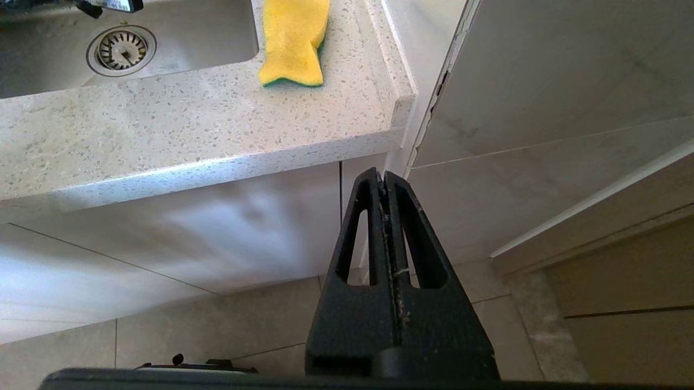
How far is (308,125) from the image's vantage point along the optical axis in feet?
0.811

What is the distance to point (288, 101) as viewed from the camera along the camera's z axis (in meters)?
0.254

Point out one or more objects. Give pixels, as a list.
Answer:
- yellow sponge (293, 44)

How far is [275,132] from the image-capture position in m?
0.245
